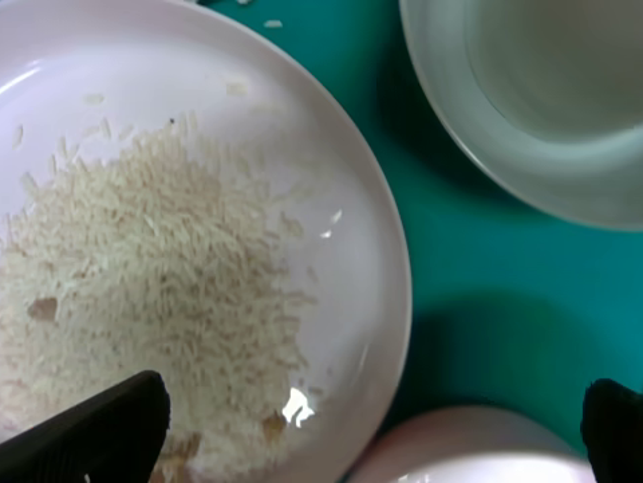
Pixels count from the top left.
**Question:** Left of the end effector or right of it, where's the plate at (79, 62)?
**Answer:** Confirmed: left.

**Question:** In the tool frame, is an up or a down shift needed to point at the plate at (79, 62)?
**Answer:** To aim directly at the plate at (79, 62), the end effector must shift, in its own frame, up.

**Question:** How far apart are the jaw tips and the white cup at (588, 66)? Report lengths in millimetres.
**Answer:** It measures 128 millimetres.

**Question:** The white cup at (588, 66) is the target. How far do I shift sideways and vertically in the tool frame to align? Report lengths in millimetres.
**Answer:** Move the gripper 72 millimetres to the right and 61 millimetres up.

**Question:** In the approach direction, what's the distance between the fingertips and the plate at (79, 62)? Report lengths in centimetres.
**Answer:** Estimated 8.6 centimetres.

